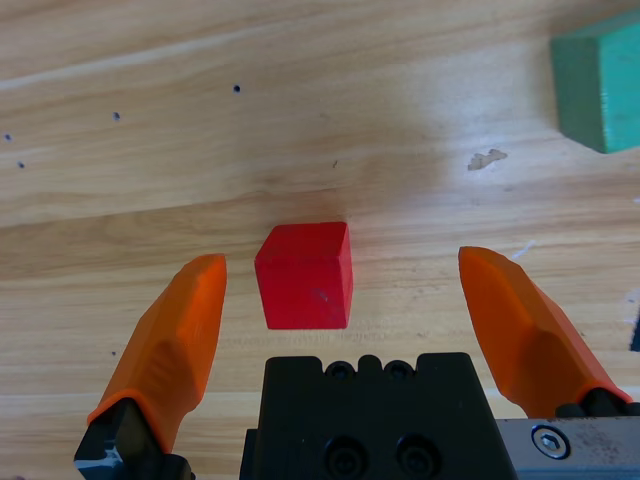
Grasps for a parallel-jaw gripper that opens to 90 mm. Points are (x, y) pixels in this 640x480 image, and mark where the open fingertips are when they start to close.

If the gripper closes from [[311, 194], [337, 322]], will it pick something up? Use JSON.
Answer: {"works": true}

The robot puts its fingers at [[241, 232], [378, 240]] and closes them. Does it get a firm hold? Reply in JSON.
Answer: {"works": true}

